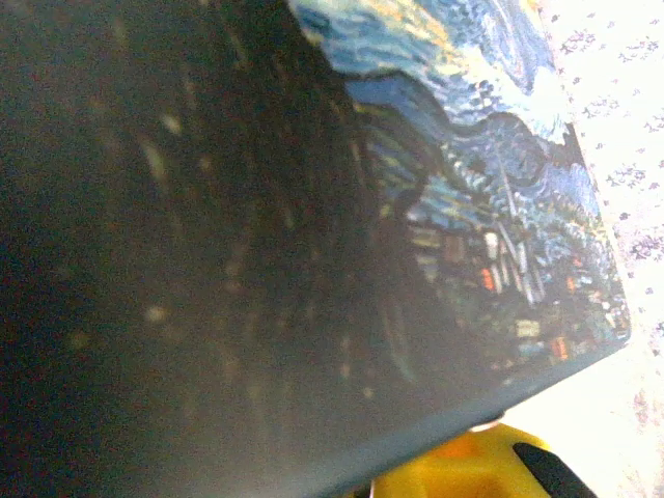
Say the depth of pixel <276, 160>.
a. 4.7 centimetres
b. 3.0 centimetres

a. 4.7 centimetres

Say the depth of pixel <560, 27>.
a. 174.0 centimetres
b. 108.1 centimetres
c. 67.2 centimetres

c. 67.2 centimetres

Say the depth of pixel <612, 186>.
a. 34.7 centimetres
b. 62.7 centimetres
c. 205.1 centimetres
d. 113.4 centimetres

b. 62.7 centimetres

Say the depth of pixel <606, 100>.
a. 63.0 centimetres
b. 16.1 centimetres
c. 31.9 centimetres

a. 63.0 centimetres

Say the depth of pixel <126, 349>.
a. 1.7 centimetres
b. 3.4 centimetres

b. 3.4 centimetres

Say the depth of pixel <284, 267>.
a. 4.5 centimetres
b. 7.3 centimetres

a. 4.5 centimetres

